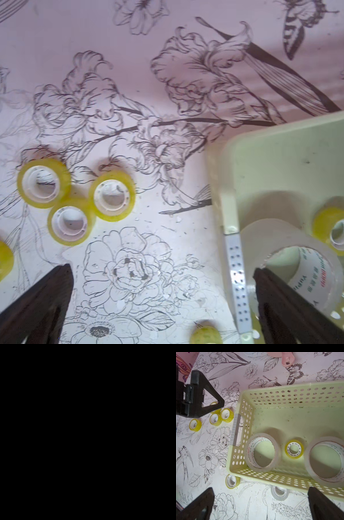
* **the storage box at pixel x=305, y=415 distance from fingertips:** 25.5 cm
